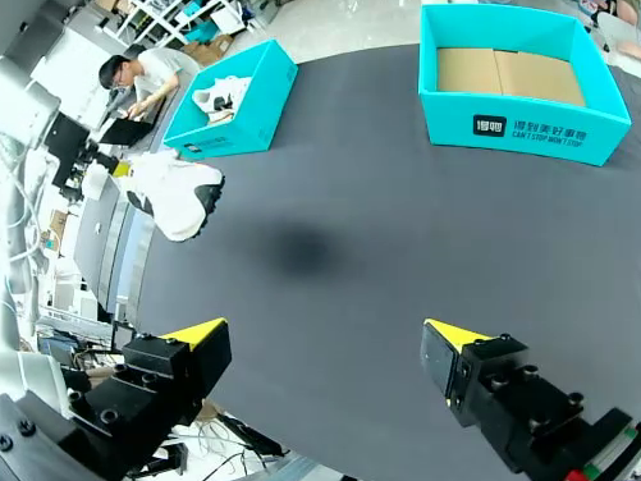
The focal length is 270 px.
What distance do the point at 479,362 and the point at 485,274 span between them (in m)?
0.365

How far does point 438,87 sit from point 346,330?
1.688 feet

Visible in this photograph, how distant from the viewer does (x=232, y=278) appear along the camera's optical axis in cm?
60.4

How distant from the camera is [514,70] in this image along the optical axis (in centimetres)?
38.0

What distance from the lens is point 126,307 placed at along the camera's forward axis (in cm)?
88.3

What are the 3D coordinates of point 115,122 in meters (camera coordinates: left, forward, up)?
(1.078, 0.998, 0.597)

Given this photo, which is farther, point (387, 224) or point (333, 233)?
point (333, 233)

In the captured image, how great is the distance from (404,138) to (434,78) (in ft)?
0.471

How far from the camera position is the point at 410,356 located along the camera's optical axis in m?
0.390

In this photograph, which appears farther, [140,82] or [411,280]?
[140,82]

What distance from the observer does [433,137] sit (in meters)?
0.432

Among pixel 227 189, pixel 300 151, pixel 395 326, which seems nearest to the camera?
pixel 395 326

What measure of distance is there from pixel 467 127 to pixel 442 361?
40.8 cm

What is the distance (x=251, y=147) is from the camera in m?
0.649

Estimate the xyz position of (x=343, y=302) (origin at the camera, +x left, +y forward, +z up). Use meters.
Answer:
(-0.040, 0.466, -0.110)

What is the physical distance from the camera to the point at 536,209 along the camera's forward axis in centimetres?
33.8

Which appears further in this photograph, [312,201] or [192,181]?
[312,201]

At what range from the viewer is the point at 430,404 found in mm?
351

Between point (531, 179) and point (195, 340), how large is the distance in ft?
1.657

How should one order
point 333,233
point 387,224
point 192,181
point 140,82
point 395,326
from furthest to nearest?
point 140,82 > point 333,233 > point 387,224 > point 395,326 > point 192,181

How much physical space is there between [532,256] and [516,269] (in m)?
0.037

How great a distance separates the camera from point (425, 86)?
0.351 m

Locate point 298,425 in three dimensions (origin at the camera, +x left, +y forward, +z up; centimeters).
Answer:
(4.5, 44.3, -36.9)
